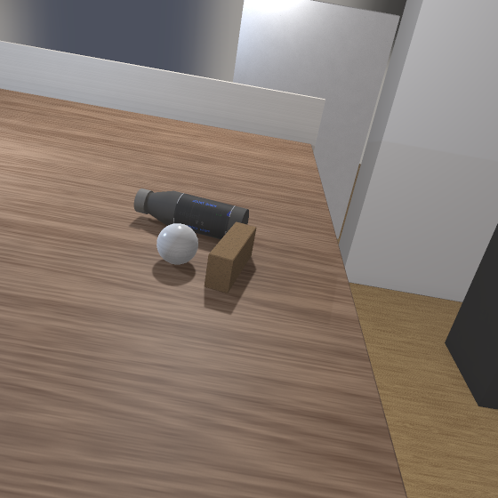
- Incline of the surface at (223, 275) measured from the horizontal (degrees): 90
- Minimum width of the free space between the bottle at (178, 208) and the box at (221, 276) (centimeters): 0.6
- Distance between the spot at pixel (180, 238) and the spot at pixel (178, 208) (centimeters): 8.9
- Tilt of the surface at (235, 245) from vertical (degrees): 89
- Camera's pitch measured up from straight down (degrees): 64
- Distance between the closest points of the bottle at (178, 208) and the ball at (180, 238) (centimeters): 4.3
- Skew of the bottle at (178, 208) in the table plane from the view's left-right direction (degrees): 15
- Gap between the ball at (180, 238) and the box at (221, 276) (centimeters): 2.3
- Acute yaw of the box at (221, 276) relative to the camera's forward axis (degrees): 11
